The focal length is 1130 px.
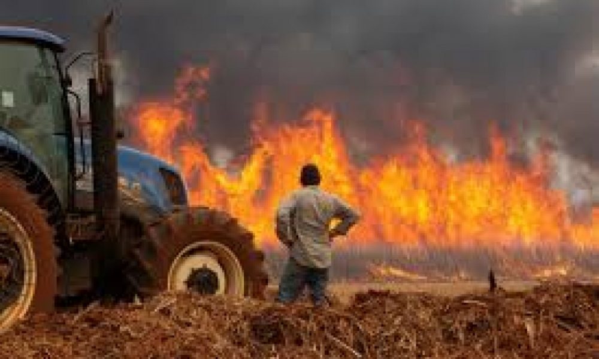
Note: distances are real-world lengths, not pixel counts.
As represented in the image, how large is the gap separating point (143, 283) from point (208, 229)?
0.97 meters

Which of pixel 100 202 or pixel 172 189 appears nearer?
pixel 100 202

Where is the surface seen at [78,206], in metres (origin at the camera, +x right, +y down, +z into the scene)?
(-2.14, 0.26, 10.91)

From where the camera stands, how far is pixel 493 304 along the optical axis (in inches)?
332

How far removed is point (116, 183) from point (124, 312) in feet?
8.45

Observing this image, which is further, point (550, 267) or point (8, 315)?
point (550, 267)

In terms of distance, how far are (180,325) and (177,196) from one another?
4731mm

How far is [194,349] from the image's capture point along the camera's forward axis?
7.38 metres

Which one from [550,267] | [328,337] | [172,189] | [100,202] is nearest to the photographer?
[328,337]

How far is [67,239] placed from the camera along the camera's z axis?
33.9 ft

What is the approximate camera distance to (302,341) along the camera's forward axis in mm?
7645

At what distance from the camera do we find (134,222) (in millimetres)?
11375

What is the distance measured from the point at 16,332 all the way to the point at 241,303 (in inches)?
67.3

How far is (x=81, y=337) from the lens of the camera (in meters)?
7.71

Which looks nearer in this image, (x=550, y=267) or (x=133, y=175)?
(x=133, y=175)

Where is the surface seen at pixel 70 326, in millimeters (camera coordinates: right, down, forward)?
(-1621, 1044, 8000)

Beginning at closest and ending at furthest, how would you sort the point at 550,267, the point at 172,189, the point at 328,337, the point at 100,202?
1. the point at 328,337
2. the point at 100,202
3. the point at 172,189
4. the point at 550,267

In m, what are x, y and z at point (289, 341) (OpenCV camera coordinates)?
(-0.07, 1.10, 7.68)

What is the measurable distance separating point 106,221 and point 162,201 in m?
1.85

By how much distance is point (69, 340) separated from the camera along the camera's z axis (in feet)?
25.3

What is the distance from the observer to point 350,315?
8.03 m

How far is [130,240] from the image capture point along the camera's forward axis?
11297mm

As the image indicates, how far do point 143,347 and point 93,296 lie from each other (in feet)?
12.2
